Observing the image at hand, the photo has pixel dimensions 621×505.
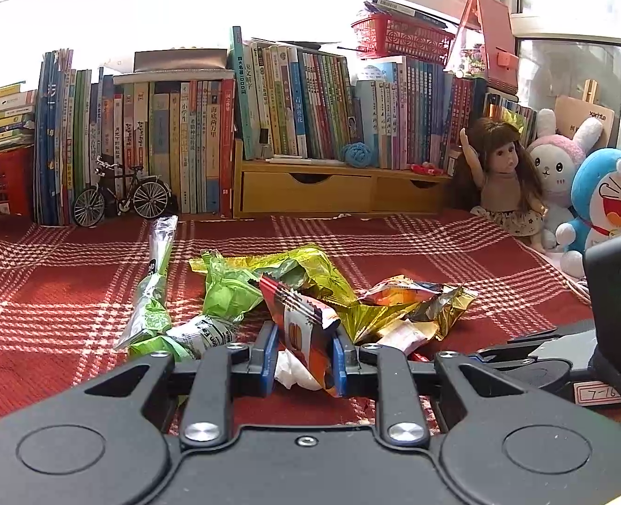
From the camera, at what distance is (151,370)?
0.275 feet

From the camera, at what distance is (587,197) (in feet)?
1.462

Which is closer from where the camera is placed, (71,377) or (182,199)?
(71,377)

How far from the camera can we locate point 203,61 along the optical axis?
507mm

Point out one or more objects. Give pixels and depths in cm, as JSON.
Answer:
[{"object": "macaron wrapper", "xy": [304, 326], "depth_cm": 14.1}]

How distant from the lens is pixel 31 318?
0.820 ft

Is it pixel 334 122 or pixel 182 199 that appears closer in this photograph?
pixel 182 199

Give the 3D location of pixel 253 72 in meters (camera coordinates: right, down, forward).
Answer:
(-0.101, -0.320, 0.555)

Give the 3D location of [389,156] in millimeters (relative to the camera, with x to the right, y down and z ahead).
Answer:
(153, -184, 644)

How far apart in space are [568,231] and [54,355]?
71.3 centimetres

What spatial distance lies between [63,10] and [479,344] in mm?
970

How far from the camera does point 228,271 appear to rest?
24.3 cm

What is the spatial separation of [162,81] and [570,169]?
77.8cm

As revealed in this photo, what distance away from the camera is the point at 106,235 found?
443 mm

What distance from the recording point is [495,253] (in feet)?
1.684

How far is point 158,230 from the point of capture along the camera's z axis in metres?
0.340

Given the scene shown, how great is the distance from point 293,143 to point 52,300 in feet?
1.596

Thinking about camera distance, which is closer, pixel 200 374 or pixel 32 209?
pixel 200 374
